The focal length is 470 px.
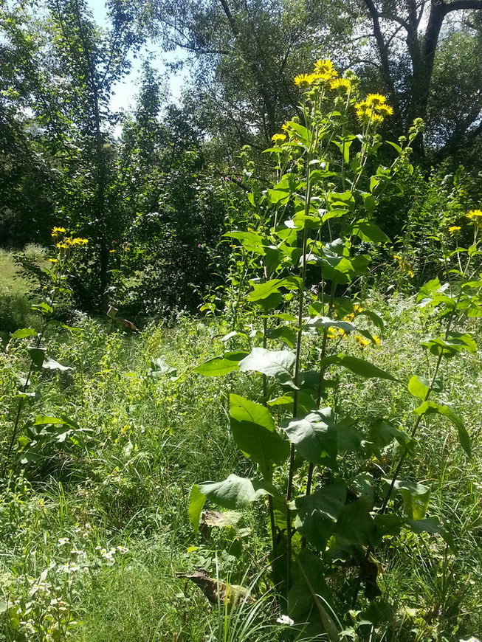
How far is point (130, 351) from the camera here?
13.9 feet

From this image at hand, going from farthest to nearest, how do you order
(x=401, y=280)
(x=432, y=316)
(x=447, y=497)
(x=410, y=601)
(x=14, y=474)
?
1. (x=401, y=280)
2. (x=432, y=316)
3. (x=14, y=474)
4. (x=447, y=497)
5. (x=410, y=601)

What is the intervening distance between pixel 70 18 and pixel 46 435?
6105 mm

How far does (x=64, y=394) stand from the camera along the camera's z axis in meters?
3.23

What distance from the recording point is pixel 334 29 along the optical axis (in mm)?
10789

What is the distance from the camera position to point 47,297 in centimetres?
598

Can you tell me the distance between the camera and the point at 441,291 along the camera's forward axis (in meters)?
1.58

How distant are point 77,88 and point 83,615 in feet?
22.1

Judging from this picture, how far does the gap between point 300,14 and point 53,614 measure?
11.7m

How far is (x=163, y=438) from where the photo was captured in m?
2.46

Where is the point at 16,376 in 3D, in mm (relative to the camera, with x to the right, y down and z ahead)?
(-1241, 308, 2615)

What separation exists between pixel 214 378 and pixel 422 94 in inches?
433

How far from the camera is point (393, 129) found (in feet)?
36.2

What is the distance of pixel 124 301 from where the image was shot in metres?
6.93

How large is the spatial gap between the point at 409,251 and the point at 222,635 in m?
4.25

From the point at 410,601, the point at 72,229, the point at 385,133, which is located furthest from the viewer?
the point at 385,133

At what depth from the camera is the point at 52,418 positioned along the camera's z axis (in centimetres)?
221

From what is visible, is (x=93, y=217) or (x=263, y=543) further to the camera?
(x=93, y=217)

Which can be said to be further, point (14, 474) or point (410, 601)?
point (14, 474)

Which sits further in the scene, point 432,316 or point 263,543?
point 432,316

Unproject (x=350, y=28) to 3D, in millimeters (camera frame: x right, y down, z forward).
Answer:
(2580, -6865, 11094)

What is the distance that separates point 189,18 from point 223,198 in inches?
349

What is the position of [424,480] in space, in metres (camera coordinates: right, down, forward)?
(0.80, 0.69, 2.06)
